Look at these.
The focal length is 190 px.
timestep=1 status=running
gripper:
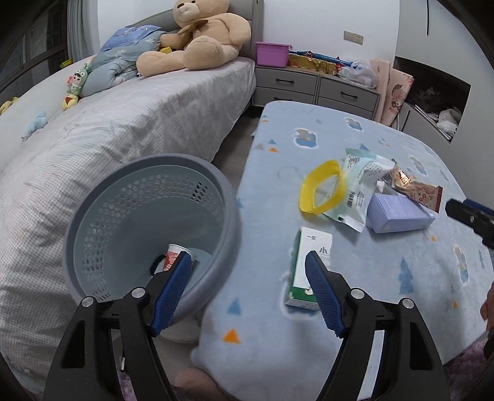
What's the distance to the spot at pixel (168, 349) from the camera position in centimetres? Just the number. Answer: 43.9
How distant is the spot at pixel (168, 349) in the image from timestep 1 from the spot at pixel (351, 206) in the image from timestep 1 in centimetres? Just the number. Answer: 62.0
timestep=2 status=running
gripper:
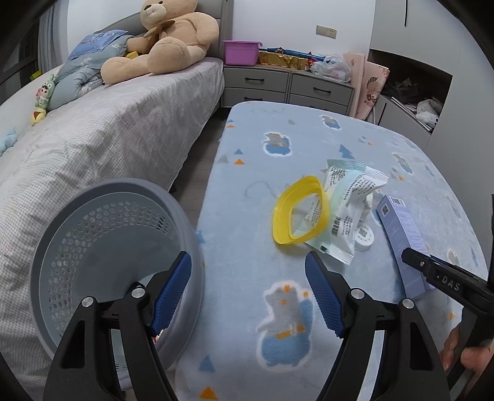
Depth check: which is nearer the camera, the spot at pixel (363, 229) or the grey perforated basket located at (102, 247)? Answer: spot at pixel (363, 229)
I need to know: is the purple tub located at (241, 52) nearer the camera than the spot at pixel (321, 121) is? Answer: No.
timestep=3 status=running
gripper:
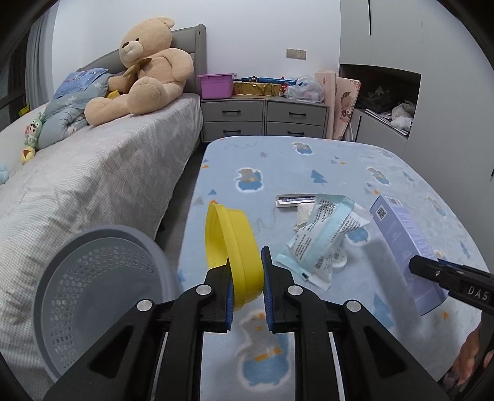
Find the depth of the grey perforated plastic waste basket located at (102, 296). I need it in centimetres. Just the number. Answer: 26.5
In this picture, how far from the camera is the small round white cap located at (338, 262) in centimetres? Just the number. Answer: 21.6
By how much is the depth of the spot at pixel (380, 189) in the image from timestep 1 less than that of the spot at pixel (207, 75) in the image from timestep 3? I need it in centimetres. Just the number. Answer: 78.3
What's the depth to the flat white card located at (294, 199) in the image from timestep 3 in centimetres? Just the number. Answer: 30.5
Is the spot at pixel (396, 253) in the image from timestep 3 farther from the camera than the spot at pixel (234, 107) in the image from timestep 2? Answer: No.
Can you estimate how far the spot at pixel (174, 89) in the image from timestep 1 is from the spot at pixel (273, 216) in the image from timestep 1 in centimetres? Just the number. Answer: 52.8
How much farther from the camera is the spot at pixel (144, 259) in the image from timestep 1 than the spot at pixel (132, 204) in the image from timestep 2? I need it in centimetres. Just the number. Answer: 14.9
